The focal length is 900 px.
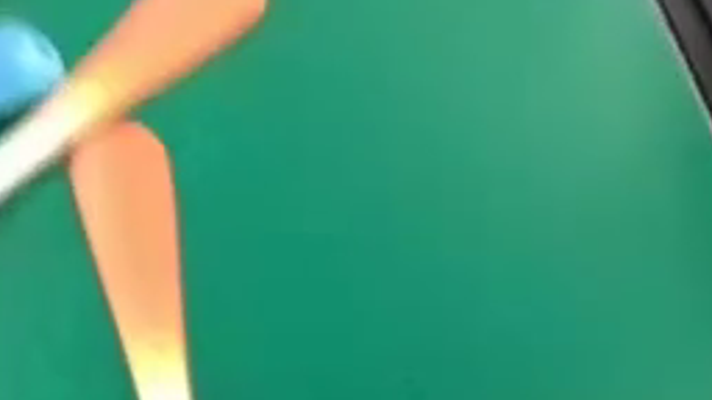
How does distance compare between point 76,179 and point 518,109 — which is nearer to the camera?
point 76,179

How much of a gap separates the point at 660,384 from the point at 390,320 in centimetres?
6.8

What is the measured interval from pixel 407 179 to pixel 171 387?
7.4 cm

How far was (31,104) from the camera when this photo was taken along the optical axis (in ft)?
0.621

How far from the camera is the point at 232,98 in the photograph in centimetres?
20.7

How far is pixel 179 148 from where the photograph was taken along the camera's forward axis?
19.8 centimetres

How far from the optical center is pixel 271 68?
0.699ft

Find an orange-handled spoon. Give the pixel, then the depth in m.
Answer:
[151,312], 0.181 m

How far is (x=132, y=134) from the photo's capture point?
194mm

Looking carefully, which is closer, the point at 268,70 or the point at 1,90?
the point at 1,90

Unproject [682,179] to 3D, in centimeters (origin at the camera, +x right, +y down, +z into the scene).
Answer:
(8.4, -0.5, 23.7)

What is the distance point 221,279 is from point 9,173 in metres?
0.048

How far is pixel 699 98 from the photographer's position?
0.249m

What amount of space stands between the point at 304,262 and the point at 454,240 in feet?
0.121

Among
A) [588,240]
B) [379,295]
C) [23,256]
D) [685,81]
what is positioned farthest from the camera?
[685,81]

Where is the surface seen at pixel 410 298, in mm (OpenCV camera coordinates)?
(12, 22, 200)

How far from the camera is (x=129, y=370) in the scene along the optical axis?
6.90 inches

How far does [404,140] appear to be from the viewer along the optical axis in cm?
21.6
